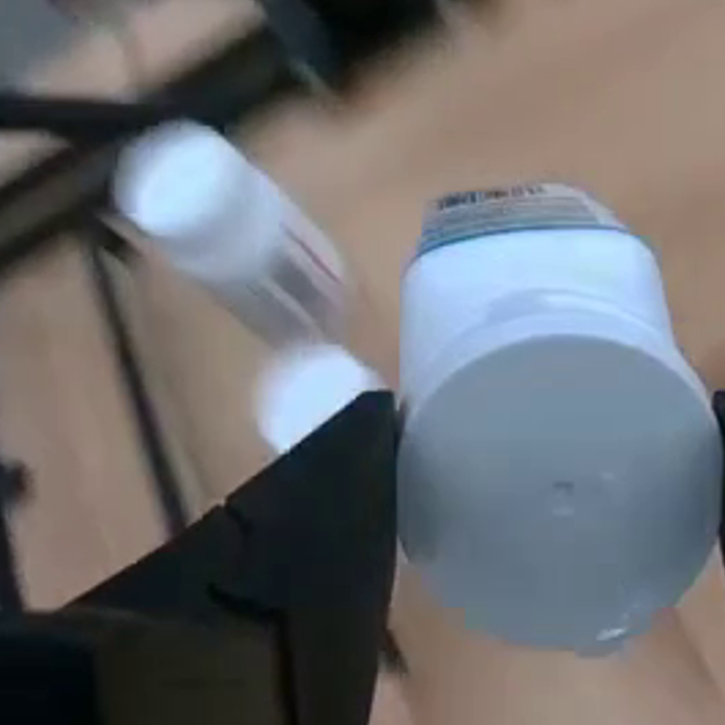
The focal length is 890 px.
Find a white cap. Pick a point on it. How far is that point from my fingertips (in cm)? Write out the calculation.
Where the fingertips would meet: at (565, 426), depth ≈ 10.9 cm
White cap: at (313, 378), depth ≈ 28.6 cm
Forward = object depth − fingertip depth = 28.6 − 10.9 = 17.7 cm
Right of the fingertips ≈ -6.4 cm
Down from the fingertips ≈ 1.5 cm
Distance = √(forward² + right² + down²) = √(17.7² + (-6.4)² + 1.5²) = 18.9 cm
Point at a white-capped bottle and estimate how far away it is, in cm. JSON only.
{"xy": [198, 198], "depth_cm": 30.8}
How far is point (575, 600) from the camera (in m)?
0.10
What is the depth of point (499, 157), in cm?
39.6
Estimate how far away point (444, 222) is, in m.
0.14
